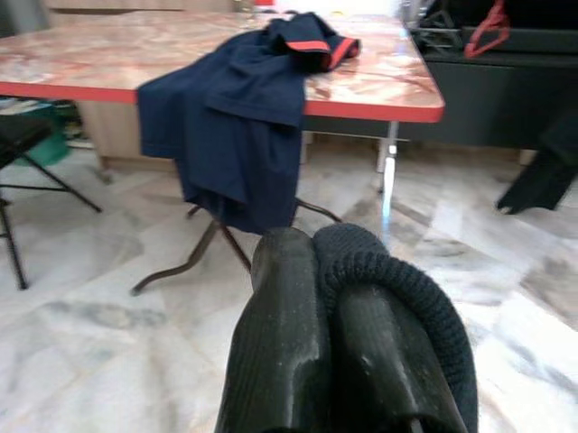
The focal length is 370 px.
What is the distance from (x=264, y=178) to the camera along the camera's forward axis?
0.443 m

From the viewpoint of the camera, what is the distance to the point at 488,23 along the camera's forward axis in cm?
97.2

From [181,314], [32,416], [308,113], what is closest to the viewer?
[308,113]

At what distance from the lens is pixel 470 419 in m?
0.069

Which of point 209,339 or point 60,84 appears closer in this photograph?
point 60,84

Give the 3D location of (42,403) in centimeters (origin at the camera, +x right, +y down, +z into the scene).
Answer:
(-56.5, 42.4, 82.0)

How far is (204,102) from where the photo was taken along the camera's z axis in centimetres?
44.1

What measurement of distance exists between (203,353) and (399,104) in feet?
2.522

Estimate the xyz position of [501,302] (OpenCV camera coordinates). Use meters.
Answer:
(0.609, 0.251, 1.056)

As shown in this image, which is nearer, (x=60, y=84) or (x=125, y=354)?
(x=60, y=84)

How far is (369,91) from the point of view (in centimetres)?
45.9

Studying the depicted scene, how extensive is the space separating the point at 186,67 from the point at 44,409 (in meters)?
0.814

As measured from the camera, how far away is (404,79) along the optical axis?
497mm

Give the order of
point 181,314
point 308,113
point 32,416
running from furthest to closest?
point 181,314
point 32,416
point 308,113

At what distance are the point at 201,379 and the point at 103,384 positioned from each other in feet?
0.748

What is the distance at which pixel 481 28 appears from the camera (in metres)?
1.004

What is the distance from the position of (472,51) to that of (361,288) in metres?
1.272

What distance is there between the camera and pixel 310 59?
1.661 ft

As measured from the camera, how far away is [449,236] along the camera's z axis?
129.1 cm

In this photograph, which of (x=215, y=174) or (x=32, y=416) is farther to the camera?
(x=32, y=416)

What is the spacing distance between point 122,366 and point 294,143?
758 millimetres

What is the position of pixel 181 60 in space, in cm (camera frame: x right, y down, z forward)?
(-18.3, -25.8, 59.8)
